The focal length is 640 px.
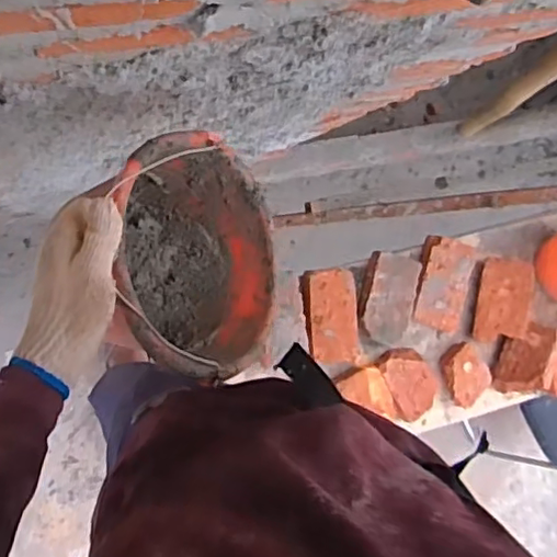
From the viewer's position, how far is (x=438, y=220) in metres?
2.570

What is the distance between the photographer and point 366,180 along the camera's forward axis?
2765mm

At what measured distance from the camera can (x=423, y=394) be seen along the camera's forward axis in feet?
4.930

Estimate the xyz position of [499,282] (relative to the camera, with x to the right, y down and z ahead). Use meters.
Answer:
(0.482, -0.006, 1.555)

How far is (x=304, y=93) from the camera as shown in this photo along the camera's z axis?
2.526 ft

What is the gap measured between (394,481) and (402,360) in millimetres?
1112

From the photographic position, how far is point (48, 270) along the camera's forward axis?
452 millimetres

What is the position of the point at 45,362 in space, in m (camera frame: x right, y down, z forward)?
(-0.162, 0.057, 0.432)

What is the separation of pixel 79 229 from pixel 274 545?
276 mm

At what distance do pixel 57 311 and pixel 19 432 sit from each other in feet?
0.281

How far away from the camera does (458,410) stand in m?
1.536

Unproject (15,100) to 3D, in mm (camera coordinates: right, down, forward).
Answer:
(-234, -159, 525)

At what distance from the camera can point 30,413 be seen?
441 millimetres

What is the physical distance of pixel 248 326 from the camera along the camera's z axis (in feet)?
2.268

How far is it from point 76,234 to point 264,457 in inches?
8.77

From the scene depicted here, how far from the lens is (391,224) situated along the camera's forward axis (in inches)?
102.82

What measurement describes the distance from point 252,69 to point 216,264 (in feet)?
0.741
